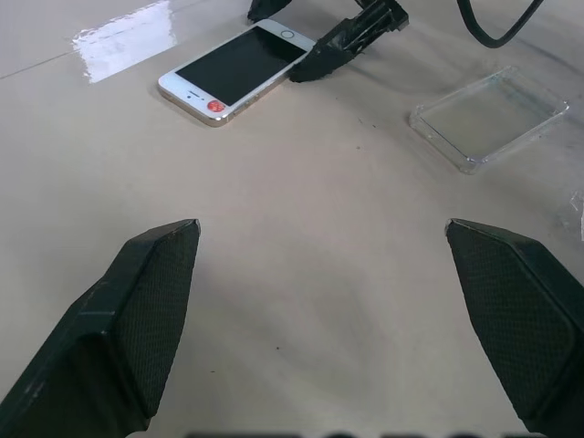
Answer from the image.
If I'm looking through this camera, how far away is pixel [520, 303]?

2.7 in

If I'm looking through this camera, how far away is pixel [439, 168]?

8.9 in

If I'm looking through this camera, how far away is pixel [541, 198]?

8.7 in

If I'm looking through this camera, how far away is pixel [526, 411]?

2.7 in

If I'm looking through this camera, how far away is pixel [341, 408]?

5.6 in

